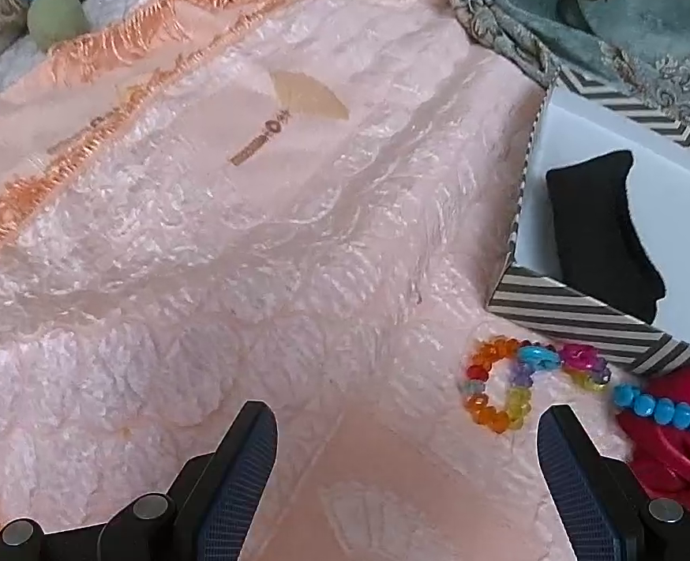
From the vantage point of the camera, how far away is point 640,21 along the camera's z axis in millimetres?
369

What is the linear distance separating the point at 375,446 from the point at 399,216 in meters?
0.103

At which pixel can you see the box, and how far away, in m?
(578,325), 0.196 m

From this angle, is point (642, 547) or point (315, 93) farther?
point (315, 93)

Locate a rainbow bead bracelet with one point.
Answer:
(495,385)

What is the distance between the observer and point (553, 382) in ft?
0.662

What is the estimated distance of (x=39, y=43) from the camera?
344mm

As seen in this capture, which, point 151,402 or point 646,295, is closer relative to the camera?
point 151,402

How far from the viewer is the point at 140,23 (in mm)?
331

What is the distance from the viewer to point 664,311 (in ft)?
0.751

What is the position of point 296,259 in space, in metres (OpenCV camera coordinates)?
(-0.020, -0.009, 0.202)

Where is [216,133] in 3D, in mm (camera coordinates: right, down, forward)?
(-80, -90, 285)

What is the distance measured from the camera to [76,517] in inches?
5.92

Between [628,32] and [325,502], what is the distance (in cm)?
48.3

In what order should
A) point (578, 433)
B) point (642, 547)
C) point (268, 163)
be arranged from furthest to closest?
1. point (268, 163)
2. point (578, 433)
3. point (642, 547)

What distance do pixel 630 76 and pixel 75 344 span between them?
485 mm

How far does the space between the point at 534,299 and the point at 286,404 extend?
0.112m

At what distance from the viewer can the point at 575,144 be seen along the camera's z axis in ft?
1.023

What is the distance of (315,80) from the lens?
32.8 cm
